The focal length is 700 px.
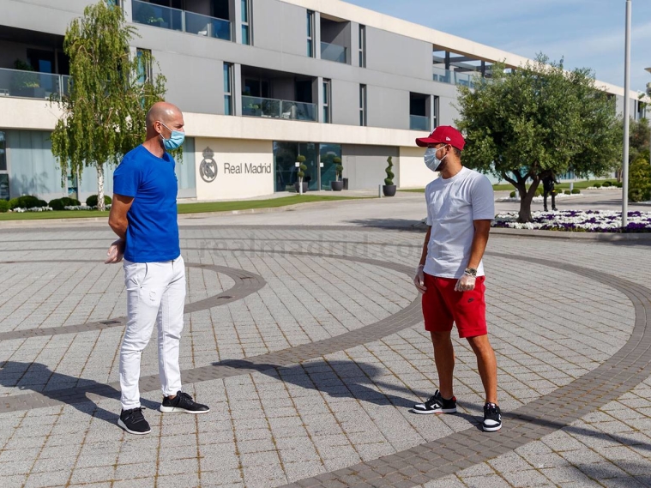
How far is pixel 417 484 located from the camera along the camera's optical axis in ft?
11.7

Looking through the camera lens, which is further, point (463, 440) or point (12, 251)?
point (12, 251)

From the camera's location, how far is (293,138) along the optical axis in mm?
40285

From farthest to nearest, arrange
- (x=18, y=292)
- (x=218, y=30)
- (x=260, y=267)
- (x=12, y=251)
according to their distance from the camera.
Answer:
1. (x=218, y=30)
2. (x=12, y=251)
3. (x=260, y=267)
4. (x=18, y=292)

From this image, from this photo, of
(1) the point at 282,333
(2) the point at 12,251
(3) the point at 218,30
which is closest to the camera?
(1) the point at 282,333

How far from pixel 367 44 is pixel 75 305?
130 feet

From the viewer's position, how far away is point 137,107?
26882 mm

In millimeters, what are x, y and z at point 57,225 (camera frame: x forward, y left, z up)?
(22184, 8592, 576)

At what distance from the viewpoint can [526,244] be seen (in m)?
15.4

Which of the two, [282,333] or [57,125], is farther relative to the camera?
[57,125]

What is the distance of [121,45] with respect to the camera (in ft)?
87.8

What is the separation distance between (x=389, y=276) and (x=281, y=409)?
6220 millimetres

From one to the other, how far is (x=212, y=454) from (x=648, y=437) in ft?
8.40

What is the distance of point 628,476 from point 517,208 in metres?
26.5

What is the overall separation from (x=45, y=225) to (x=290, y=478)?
67.1 feet

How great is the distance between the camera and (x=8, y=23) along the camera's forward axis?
27.3 m

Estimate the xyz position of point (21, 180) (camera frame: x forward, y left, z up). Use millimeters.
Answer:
(28672, 12571, 2628)

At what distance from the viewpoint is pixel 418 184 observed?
5362cm

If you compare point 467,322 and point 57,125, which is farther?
point 57,125

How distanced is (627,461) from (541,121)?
51.6 feet

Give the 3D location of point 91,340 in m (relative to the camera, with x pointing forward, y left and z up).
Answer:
(6.76, 2.28, -0.94)

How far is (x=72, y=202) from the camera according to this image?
95.3 ft

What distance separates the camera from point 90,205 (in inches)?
1141
